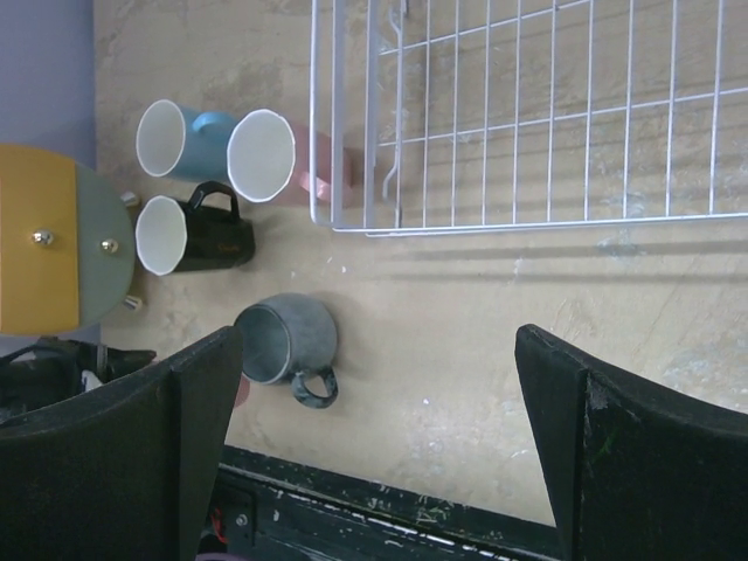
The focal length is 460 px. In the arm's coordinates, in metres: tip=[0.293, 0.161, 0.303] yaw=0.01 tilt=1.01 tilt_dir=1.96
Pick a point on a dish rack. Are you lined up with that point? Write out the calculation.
Dish rack: pixel (374, 117)
Going straight down, the gripper lands at: (550, 308)
Offset right in the image: about -0.148 m
Offset up in the image: about 0.181 m
Image right, in the arm's axes = (cos(yaw), sin(yaw)) = (cos(0.01), sin(0.01)) = (1.000, 0.010)
Image up, in the arm's axes = (-sin(yaw), cos(yaw)) = (-0.010, 1.000)
Move = offset right * image right + offset up * image up = -0.148 * (1.000, 0.010) + 0.181 * (-0.010, 1.000) = (-0.150, 0.180) m
Target = tip + move = (0.293, 0.161) + (-0.150, 0.180) = (0.143, 0.341) m
Distance to move = sqrt((-0.150)^2 + 0.180^2) = 0.234 m
Lined up (within 0.02 m)? 0.234 >= 0.02, so no
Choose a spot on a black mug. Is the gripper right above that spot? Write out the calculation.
Black mug: pixel (205, 234)
Going straight down, the gripper lands at: (550, 308)
Offset right in the image: about -0.331 m
Offset up in the image: about 0.077 m
Image right, in the arm's axes = (cos(yaw), sin(yaw)) = (cos(0.01), sin(0.01)) = (1.000, 0.010)
Image up, in the arm's axes = (-sin(yaw), cos(yaw)) = (-0.010, 1.000)
Move = offset right * image right + offset up * image up = -0.331 * (1.000, 0.010) + 0.077 * (-0.010, 1.000) = (-0.332, 0.074) m
Target = tip + move = (0.293, 0.161) + (-0.332, 0.074) = (-0.039, 0.235) m
Distance to move = sqrt((-0.332)^2 + 0.074^2) = 0.340 m
Lined up (within 0.02 m)? 0.340 >= 0.02, so no
